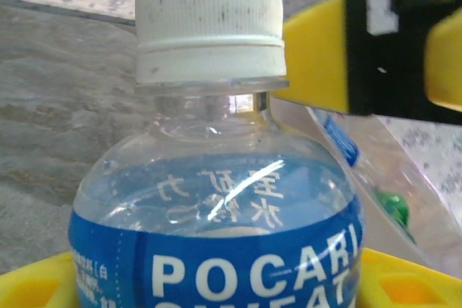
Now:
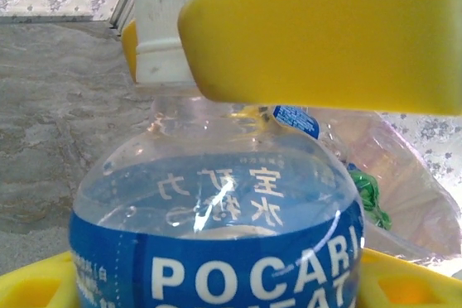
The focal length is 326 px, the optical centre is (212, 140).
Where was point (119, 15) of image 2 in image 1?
hidden
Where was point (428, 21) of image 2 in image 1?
out of view
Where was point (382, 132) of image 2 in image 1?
[411, 170]
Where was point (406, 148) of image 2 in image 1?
[433, 188]
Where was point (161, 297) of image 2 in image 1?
moved
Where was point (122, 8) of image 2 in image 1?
hidden
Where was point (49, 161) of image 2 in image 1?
[88, 144]
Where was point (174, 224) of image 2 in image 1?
moved
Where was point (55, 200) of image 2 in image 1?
hidden
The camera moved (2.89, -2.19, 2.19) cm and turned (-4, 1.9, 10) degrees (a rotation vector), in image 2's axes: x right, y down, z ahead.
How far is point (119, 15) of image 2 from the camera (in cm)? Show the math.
Same point in image 1: hidden, so can't triangulate
Estimated depth ≈ 82.9 cm
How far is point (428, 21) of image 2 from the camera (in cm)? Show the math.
Same point in image 1: out of view, so can't triangulate
Estimated depth ≈ 4.0 cm
